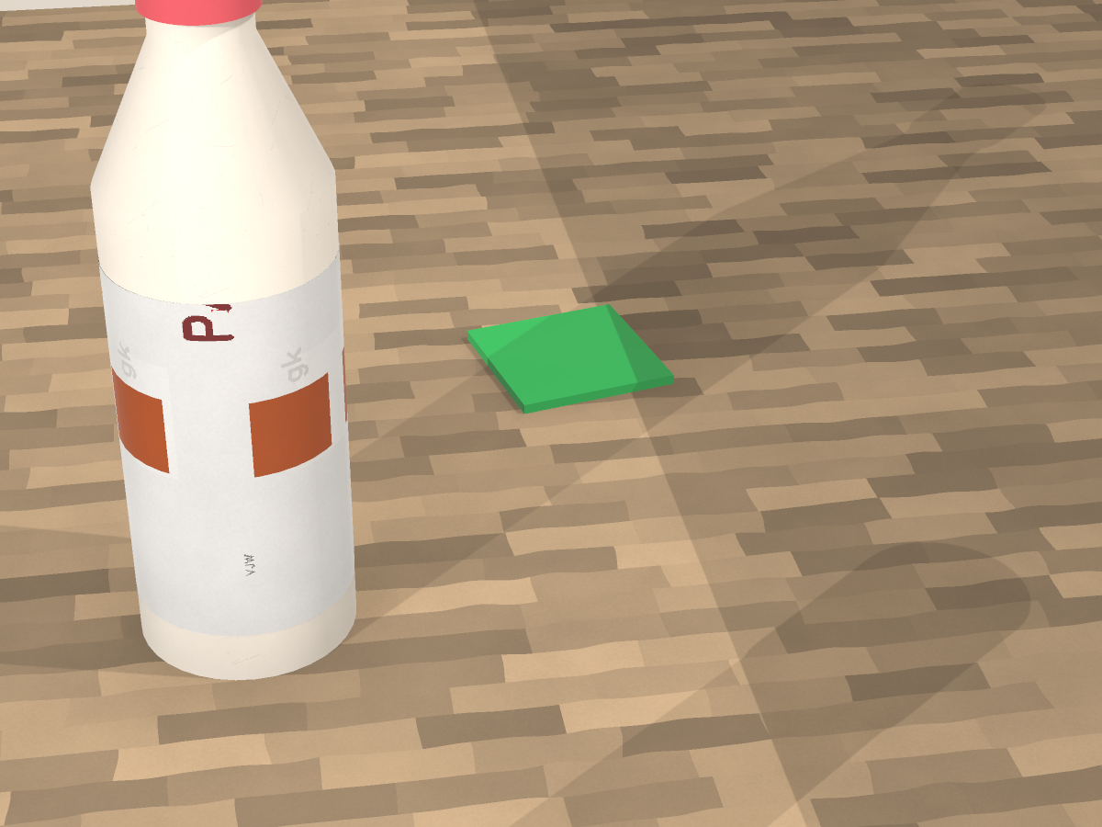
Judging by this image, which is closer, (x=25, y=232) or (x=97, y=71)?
(x=25, y=232)

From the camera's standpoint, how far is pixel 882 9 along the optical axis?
1.007 metres

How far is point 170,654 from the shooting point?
558mm

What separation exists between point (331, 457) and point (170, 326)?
0.062 m

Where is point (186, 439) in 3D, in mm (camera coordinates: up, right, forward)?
(-7, -92, 516)

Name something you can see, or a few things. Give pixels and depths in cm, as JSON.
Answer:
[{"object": "tile", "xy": [568, 358], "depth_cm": 70.0}]

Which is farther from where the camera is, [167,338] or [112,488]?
[112,488]

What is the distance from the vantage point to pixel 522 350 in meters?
0.705

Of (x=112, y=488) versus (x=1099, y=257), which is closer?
(x=112, y=488)

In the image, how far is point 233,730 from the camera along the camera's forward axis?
1.761 feet

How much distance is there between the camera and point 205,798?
514mm

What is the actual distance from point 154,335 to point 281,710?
0.110 metres

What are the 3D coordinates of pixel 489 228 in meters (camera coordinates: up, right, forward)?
(0.072, -0.024, 0.794)

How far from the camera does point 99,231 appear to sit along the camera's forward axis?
50.2 cm

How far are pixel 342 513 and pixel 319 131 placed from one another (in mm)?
354

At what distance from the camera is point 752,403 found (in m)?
0.682

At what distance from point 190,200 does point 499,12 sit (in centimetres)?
53.8

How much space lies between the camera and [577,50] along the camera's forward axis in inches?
37.60
